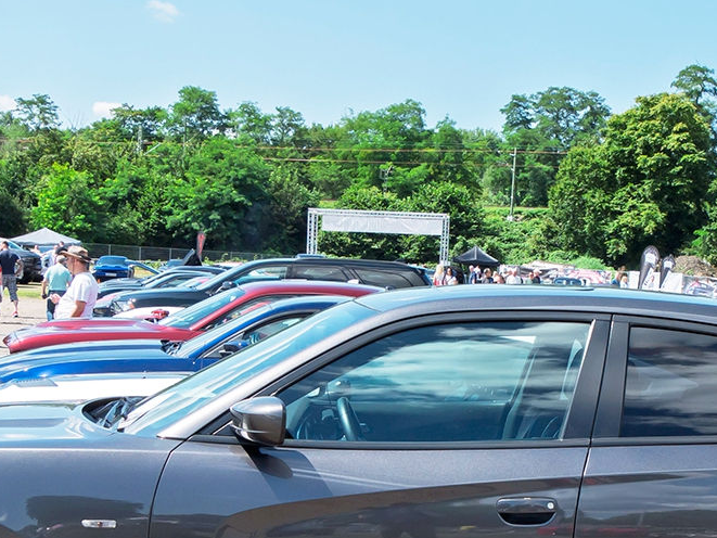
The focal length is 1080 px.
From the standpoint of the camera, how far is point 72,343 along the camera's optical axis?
33.4 feet

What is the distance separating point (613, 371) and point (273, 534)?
1.15m

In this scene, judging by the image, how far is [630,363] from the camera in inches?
130

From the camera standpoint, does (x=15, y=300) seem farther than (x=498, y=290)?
Yes

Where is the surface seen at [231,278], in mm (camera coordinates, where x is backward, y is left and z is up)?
(-17304, 1967, -172)

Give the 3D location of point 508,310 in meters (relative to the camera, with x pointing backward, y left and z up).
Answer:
(-3.44, -0.48, -0.14)

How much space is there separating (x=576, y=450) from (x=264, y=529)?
3.12ft

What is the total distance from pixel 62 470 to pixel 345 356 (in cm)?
90

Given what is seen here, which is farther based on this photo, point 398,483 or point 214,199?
point 214,199

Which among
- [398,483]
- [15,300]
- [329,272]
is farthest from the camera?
[15,300]

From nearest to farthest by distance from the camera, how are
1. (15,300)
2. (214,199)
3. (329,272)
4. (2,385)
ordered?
(2,385)
(329,272)
(15,300)
(214,199)

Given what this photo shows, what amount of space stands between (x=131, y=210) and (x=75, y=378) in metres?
73.8

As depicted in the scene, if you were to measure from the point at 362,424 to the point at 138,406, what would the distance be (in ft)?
2.92

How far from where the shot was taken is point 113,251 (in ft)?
243

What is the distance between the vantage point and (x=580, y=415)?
3230 millimetres

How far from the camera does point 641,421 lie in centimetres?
321

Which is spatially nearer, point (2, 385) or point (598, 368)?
point (598, 368)

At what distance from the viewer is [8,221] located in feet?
261

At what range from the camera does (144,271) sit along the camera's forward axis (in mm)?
49353

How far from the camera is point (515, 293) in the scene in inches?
140

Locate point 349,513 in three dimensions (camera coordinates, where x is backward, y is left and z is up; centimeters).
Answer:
(-309, 2, -71)

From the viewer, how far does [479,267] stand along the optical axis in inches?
1942

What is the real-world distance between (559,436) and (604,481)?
0.21 metres
